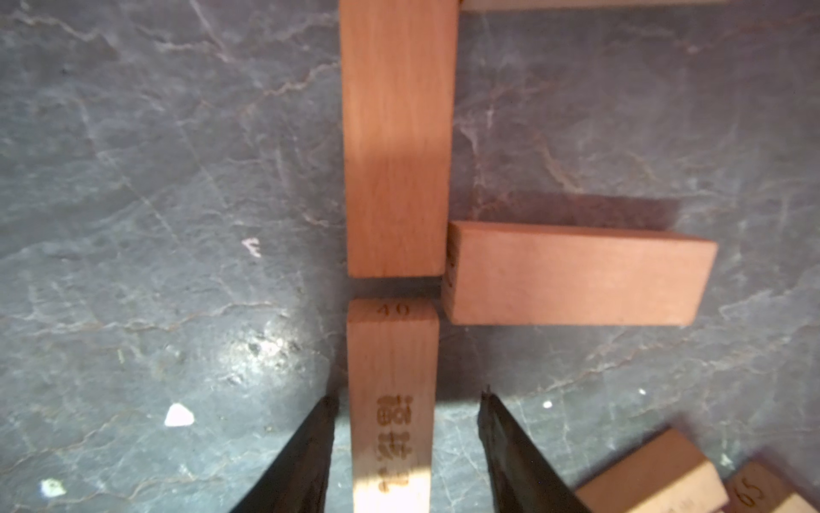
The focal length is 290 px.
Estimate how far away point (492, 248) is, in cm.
7.4
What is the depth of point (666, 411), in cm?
11.5
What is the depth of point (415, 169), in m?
0.067
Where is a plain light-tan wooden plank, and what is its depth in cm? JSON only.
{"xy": [525, 273], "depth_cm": 7.7}
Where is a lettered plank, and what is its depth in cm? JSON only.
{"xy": [391, 326], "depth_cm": 7.6}
